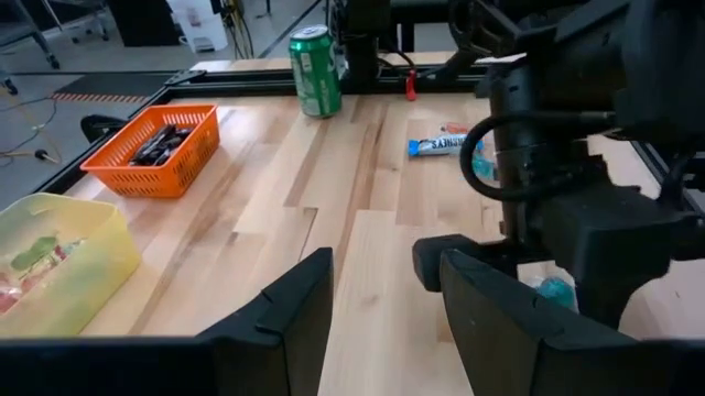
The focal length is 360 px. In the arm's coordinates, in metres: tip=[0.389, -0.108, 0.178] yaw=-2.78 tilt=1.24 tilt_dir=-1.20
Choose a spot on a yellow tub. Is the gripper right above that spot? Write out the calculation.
Yellow tub: pixel (57, 308)
Going straight down, the gripper lands: below the image
Gap right in the image ≈ -0.264 m
Gap up in the image ≈ 0.097 m
Image right, in the arm's axes = (cos(yaw), sin(yaw)) = (cos(-2.78), sin(-2.78)) = (-0.935, -0.354)
Image up, in the arm's axes = (-sin(yaw), cos(yaw)) = (0.354, -0.935)
Move = gap right * image right + gap up * image up = -0.264 * (-0.935, -0.354) + 0.097 * (0.354, -0.935) = (0.281, 0.003) m
New position = tip + move = (0.389, -0.108) + (0.281, 0.003) = (0.670, -0.105) m
Distance to move = sqrt(0.281^2 + 0.003^2) = 0.281 m
Lined up (within 0.02 m)? 0.281 >= 0.02, so no
